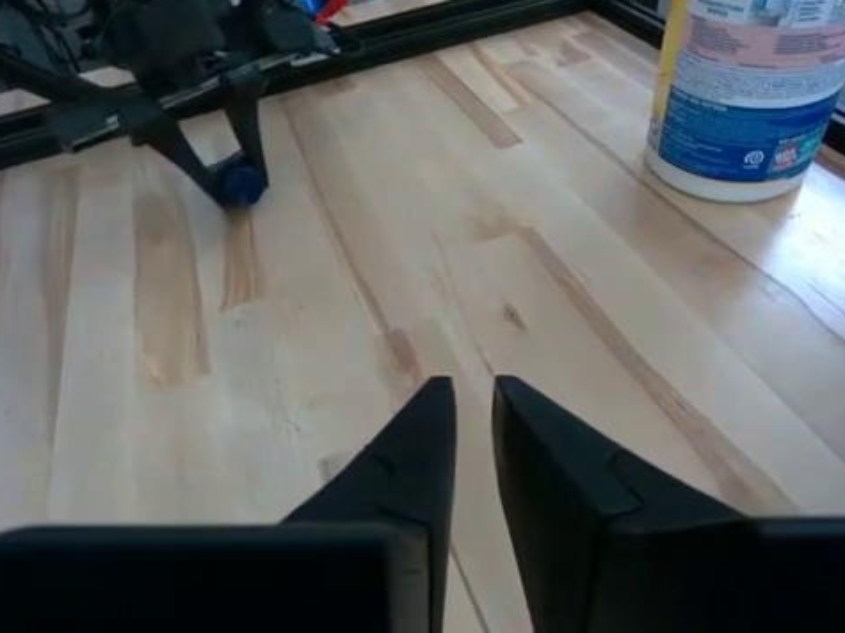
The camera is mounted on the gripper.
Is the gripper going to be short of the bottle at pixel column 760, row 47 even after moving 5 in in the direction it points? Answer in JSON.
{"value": true}
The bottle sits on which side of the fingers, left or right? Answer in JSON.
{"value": "right"}
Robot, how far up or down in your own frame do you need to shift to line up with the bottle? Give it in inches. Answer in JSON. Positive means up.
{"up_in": 3}
